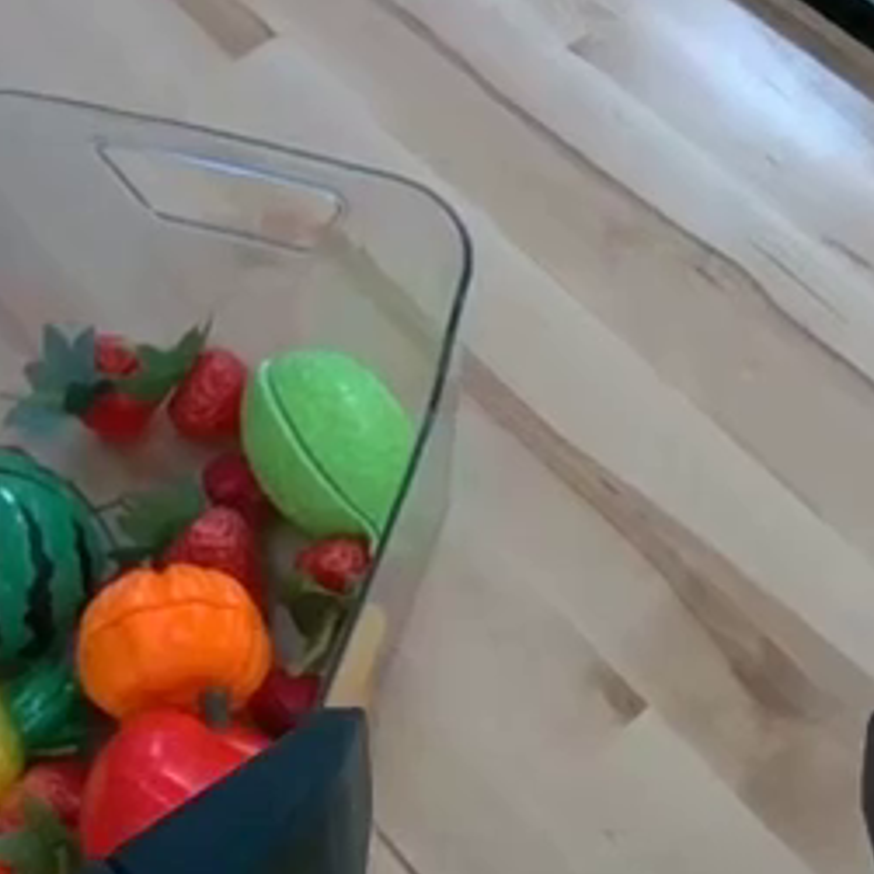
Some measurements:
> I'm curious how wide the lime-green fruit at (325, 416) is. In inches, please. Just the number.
2.0
